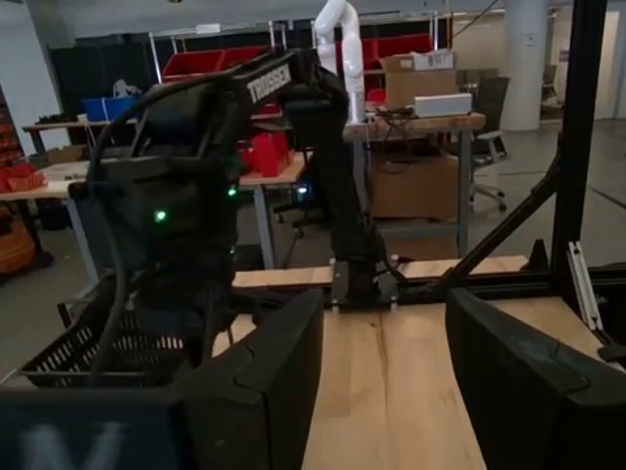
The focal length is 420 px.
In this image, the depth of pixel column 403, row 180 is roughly 2.535 m.
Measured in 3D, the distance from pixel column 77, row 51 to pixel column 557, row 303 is 5.411 m.
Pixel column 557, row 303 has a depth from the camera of 0.750 m.
